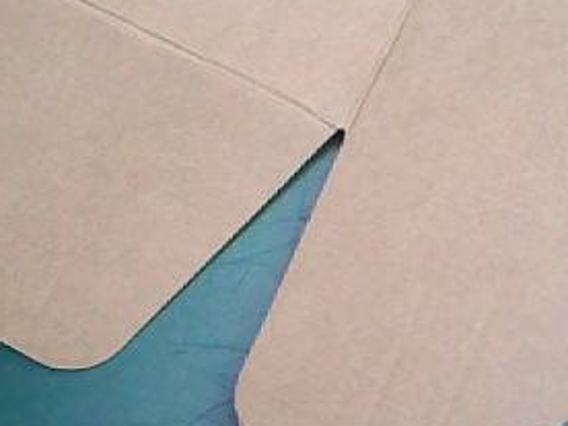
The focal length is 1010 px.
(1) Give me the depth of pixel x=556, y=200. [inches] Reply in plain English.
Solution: Looks like 10 inches.
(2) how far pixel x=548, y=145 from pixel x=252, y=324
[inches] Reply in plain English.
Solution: Looks like 3 inches.
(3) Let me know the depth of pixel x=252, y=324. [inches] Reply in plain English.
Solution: Depth: 10 inches.
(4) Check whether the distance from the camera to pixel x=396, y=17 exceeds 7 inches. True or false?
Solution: true
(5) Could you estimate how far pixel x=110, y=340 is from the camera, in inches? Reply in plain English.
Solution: Somewhere near 10 inches.
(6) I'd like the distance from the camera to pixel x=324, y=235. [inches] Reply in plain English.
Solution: Close to 10 inches.
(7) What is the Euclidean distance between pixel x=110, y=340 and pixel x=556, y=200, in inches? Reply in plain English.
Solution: I'd say 4 inches.
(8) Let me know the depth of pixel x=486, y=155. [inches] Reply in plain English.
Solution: 10 inches from the camera.
